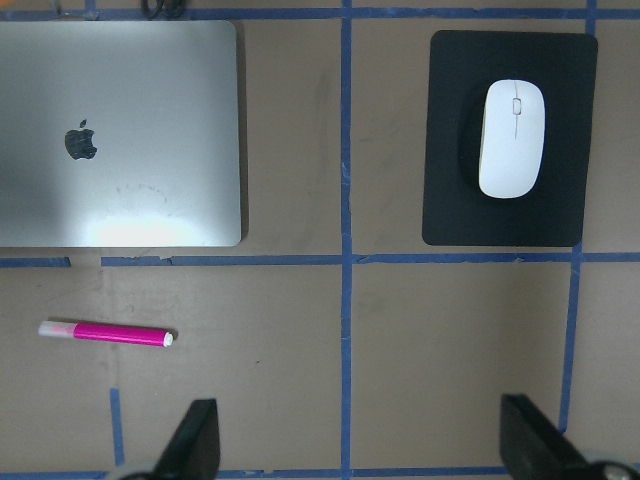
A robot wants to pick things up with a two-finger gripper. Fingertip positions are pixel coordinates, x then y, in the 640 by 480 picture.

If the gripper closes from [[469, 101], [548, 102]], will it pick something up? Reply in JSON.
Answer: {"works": true}

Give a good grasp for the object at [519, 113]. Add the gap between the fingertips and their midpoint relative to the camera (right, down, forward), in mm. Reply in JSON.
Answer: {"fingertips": [[466, 138], [546, 141]], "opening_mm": 79, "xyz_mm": [181, -98, 457]}

